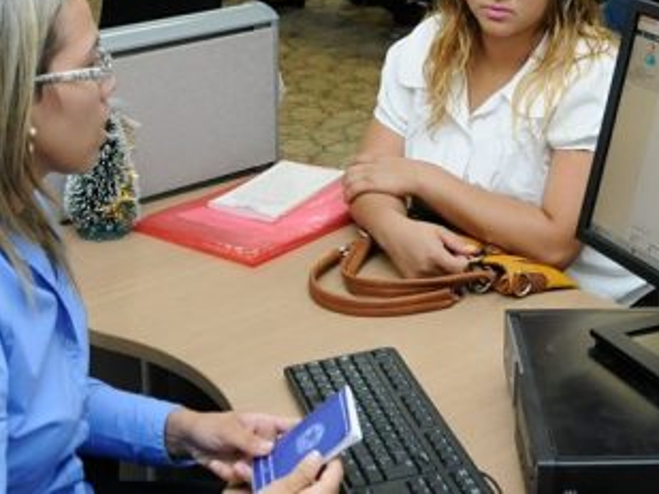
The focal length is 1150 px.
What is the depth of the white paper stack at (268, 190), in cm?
208.4
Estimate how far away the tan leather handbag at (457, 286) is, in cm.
170.5
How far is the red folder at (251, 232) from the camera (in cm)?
194.7
